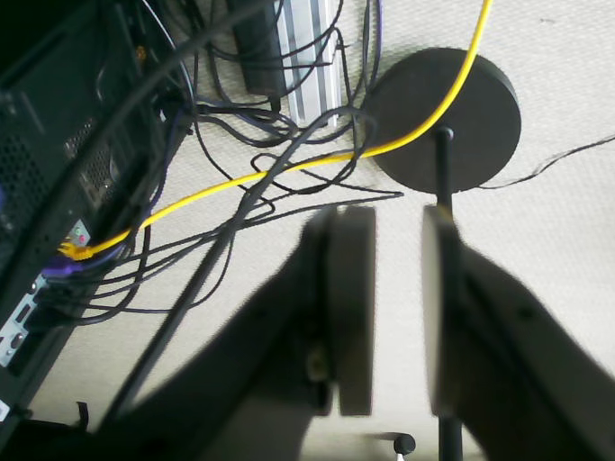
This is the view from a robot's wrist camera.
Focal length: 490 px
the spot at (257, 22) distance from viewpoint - 62.6 cm
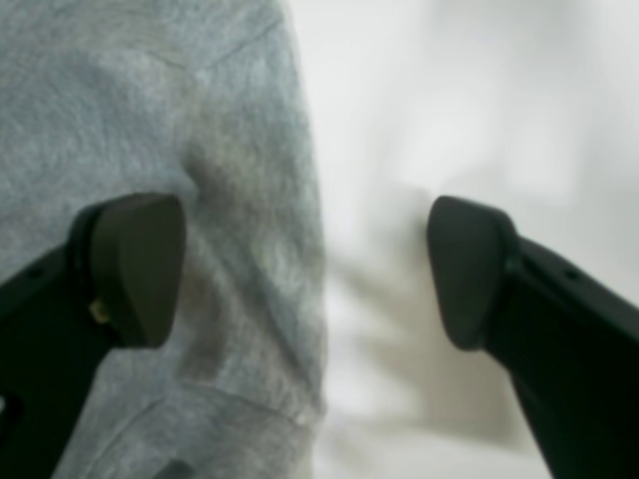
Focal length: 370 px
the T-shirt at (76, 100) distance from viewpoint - 10.9 cm
